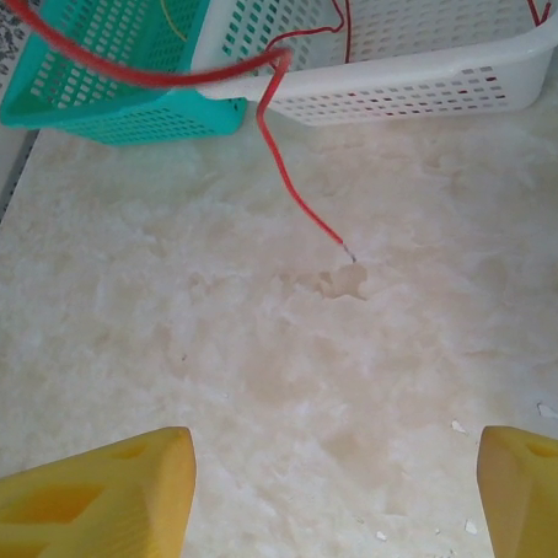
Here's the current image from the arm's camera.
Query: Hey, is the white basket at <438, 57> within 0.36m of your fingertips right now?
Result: yes
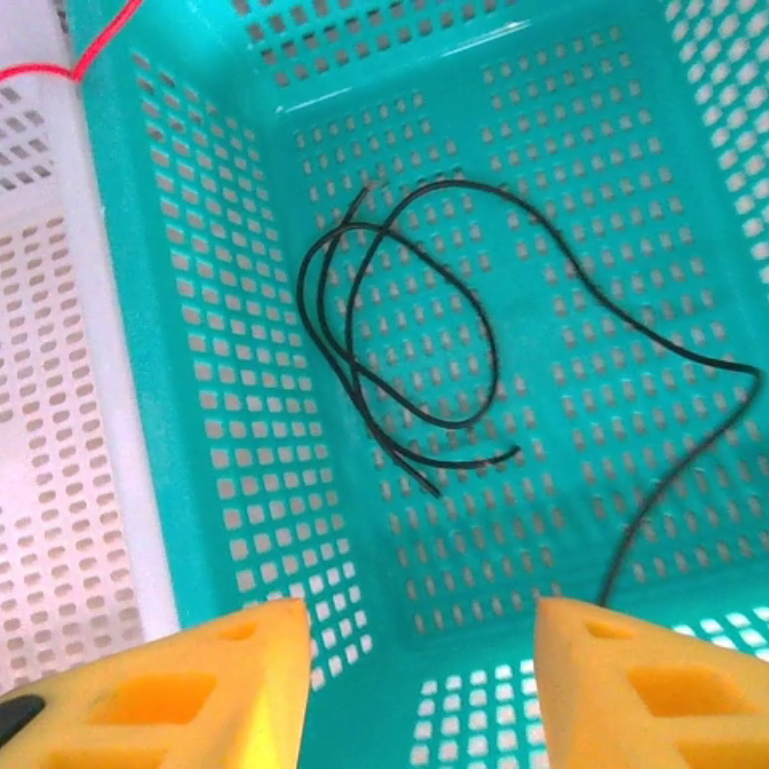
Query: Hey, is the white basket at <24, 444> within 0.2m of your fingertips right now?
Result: no
